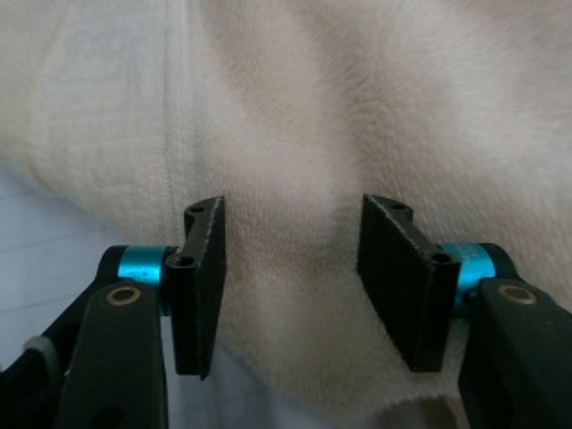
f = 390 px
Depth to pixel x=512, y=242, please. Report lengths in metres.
About 0.102 metres
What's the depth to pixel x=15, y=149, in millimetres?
About 121 millimetres
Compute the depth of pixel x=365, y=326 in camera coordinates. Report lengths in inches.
About 3.6 inches
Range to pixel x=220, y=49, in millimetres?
About 137 millimetres
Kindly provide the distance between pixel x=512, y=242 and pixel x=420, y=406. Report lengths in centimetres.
About 4.7 centimetres
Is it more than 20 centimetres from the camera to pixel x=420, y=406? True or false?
False
